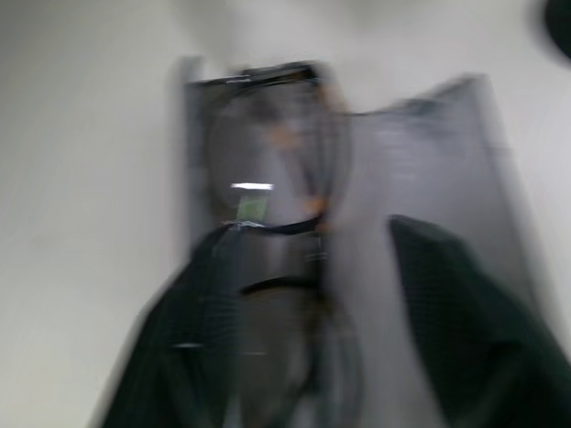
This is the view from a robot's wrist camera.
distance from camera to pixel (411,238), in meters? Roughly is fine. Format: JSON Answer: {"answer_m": 0.09}
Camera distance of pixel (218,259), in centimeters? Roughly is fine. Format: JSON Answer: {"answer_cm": 8}
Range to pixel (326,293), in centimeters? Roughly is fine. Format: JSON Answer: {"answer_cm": 12}
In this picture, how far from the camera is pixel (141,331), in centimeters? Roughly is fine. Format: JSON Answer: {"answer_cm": 6}
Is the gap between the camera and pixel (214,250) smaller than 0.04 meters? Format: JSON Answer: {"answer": false}
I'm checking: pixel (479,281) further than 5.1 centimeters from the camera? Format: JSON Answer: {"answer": true}
